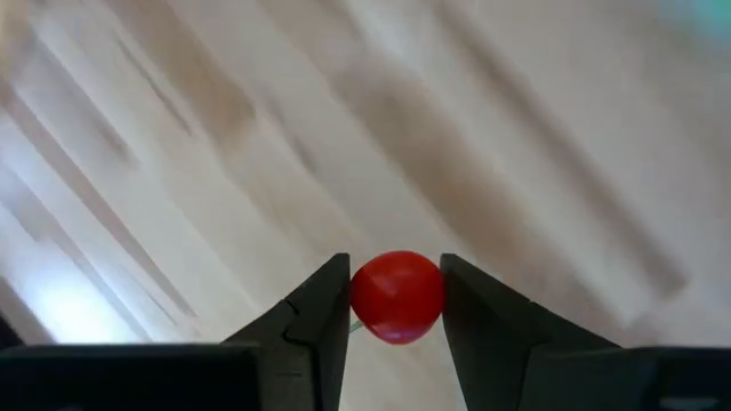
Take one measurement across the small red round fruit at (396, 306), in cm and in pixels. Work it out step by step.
Real size ~ 2.5 cm
Endpoints: (396, 251), (396, 344)
Size in the image = 344 - 251 = 93 px
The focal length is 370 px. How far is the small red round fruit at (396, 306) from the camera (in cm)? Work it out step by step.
Depth = focal length * real size / size in the image = 370 * 2.5 / 93 = 9.9 cm
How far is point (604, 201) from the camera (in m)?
0.206
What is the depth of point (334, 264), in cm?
9.7
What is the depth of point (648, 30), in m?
0.193
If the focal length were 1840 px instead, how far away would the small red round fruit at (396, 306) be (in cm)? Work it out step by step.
Depth = focal length * real size / size in the image = 1840 * 2.5 / 93 = 49.5 cm
